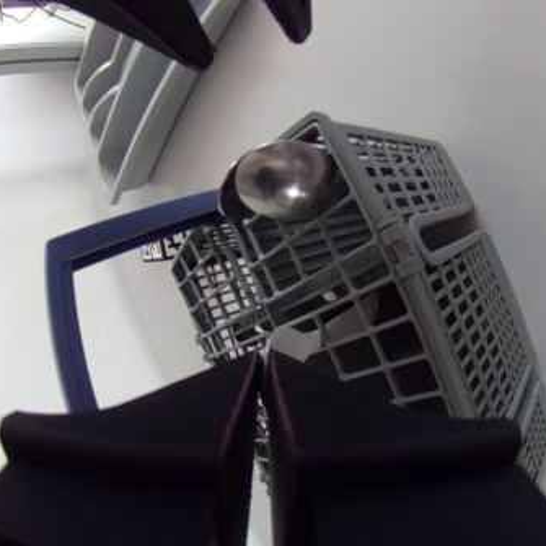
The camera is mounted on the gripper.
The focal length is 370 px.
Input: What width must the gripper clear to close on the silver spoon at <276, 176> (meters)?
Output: About 0.036 m
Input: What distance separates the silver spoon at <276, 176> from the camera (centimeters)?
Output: About 12.0 cm
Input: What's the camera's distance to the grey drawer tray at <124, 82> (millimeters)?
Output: About 390 mm
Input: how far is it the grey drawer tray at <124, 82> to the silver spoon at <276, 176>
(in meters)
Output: About 0.375 m
